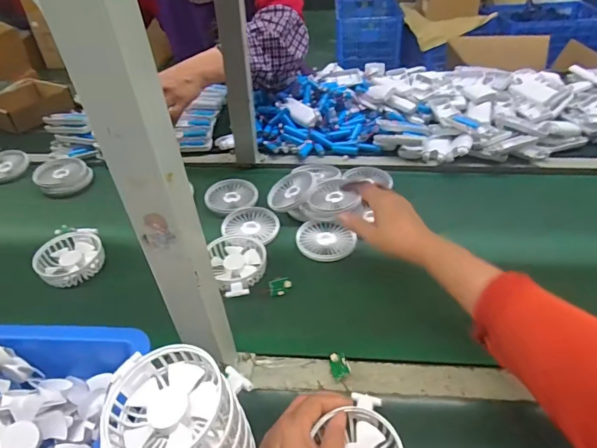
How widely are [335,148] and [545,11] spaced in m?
2.176

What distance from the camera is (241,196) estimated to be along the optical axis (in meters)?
0.712

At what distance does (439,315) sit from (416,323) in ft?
0.114

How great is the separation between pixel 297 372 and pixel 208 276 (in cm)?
17.4

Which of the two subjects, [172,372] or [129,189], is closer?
[129,189]

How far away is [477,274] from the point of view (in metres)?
0.417

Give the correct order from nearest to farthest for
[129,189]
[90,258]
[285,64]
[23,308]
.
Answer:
1. [129,189]
2. [90,258]
3. [285,64]
4. [23,308]

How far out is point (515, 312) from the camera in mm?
371

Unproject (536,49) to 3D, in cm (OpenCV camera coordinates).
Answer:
(71.8, -52.7, 126.8)

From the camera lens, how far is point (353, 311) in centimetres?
63.9

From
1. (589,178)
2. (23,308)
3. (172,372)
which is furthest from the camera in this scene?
(23,308)

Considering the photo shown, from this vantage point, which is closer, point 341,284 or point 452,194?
point 341,284

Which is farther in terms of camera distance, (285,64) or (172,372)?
(285,64)

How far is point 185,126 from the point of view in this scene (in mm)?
865

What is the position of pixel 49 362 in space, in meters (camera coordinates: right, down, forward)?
(-0.269, 0.149, 0.453)

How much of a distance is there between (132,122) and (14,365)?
0.327m

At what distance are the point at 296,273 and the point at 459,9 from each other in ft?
7.055

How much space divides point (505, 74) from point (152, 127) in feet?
2.709

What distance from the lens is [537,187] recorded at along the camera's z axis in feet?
2.345

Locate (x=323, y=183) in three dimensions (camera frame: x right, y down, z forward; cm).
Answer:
(4.0, -6.5, 68.2)

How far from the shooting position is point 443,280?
0.430 meters

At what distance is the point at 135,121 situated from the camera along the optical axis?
26.0cm

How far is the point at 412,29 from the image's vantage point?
2264 mm
